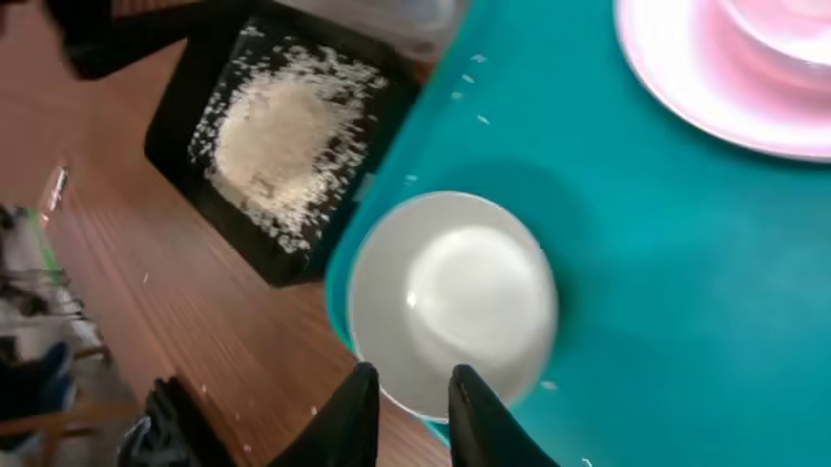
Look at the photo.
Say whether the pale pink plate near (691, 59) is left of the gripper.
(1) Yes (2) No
2
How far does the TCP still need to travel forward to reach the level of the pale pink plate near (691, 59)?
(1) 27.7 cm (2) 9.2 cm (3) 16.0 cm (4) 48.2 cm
3
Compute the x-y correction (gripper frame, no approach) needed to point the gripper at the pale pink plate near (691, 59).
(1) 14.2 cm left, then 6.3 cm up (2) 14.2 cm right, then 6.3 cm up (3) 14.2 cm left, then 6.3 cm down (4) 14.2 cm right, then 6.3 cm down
2
